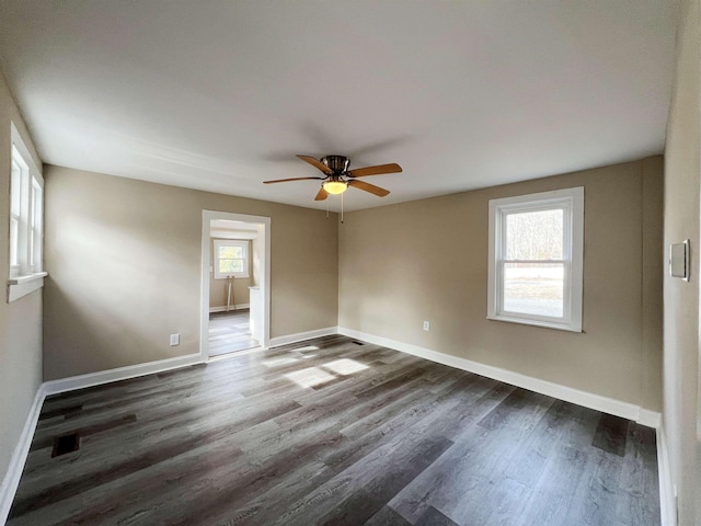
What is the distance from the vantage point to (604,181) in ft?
9.01

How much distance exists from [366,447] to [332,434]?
309mm

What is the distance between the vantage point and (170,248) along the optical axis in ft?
12.0

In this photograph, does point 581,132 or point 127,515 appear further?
point 581,132

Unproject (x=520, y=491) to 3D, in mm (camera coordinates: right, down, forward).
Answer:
(1056, 1416, 1778)

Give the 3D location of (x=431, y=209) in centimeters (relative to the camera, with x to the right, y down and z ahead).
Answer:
(116, -76, 413)

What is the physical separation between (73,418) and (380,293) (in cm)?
382

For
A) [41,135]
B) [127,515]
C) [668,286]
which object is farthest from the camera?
[41,135]

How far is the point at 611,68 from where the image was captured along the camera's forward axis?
4.53 ft

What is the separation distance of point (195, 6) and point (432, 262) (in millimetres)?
3625

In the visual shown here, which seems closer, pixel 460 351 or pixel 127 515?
pixel 127 515

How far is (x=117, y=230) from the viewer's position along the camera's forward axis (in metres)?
3.30

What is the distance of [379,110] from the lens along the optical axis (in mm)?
1802

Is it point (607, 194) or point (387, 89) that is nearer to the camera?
point (387, 89)

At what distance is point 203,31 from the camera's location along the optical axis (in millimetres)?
1198

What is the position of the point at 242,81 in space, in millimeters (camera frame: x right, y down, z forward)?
(-577, -969, 1533)

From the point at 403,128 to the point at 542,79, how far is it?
0.84 metres

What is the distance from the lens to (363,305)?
5.10m

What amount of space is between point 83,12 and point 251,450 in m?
2.58

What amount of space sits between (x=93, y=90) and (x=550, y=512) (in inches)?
140

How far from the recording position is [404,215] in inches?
175

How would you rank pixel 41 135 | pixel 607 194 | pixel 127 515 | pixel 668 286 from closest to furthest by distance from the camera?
pixel 127 515, pixel 668 286, pixel 41 135, pixel 607 194

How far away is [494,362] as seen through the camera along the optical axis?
137 inches
